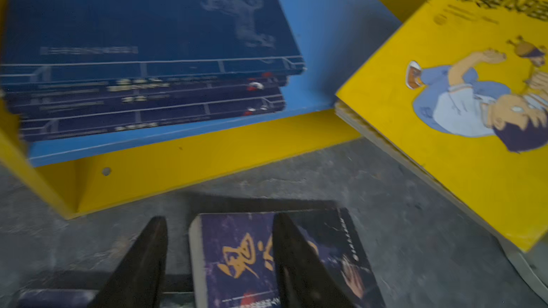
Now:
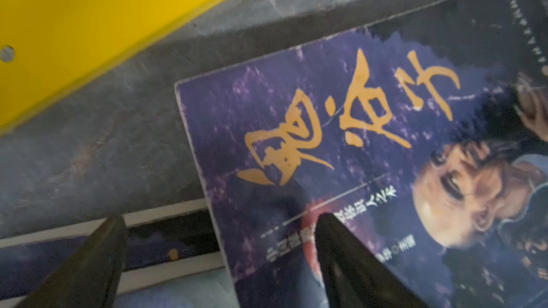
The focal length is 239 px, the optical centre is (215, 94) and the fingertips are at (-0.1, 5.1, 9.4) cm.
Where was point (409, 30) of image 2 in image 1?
[298, 219]
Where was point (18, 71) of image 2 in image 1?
[108, 182]
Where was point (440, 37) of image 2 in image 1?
[311, 227]
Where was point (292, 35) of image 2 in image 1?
[248, 205]
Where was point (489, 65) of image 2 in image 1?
[331, 247]
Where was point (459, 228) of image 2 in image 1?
out of view
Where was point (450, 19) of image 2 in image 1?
[316, 219]
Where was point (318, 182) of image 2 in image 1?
[251, 282]
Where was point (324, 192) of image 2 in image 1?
[252, 289]
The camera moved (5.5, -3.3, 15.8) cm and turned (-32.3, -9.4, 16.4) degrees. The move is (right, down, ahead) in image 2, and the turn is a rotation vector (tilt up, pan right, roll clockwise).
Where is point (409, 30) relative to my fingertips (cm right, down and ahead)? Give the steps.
Same point in image 1: (298, 219)
Lens distortion: small
Without the rotation = (298, 219) rotated by (32.3, 9.4, -16.4) degrees = (348, 46)
Disparity in x = 348 - 409 = -61 px
Pixels from centre = 348 - 215 = 133 px
Depth = (focal length × move right - pixels from centre × move ahead) / disparity = (239 × 5.5 - 133 × 15.8) / (-61) = (1314.5 - 2101.4) / (-61) = -786.9 / (-61) = 12.9 cm
Right of the camera ≈ 10.5 cm
Down from the camera ≈ -3.3 cm
From the fingertips = (right, down, depth) - fingertips = (10.5, -3.3, 12.9) - (-0.1, 5.1, 9.4) = (10.6, -8.4, 3.5) cm
Would the fingertips close on that exact spot? no
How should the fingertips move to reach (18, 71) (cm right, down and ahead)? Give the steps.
Same point in image 1: (108, 182)
Lens distortion: small
Without the rotation = (108, 182) rotated by (32.3, 9.4, -16.4) degrees = (165, 62)
Disparity in x = 165 - 18 = 147 px
Pixels from centre = 165 - 215 = -50 px
Depth = (focal length × move right - pixels from centre × move ahead) / disparity = (239 × 5.5 - (-50) × 15.8) / 147 = (1314.5 - (-790)) / 147 = 2104.5 / 147 = 14.3 cm
Right of the camera = (x - centre x) × depth / focal length = (18 - 215) × 14.3 / 239 = -11.8 cm
Down from the camera = (y - centre y) × depth / focal length = (71 - 94) × 14.3 / 239 = -1.4 cm
From the fingertips = (right, down, depth) - fingertips = (-11.8, -1.4, 14.3) - (-0.1, 5.1, 9.4) = (-11.7, -6.5, 4.9) cm
Would the fingertips close on that exact spot? no
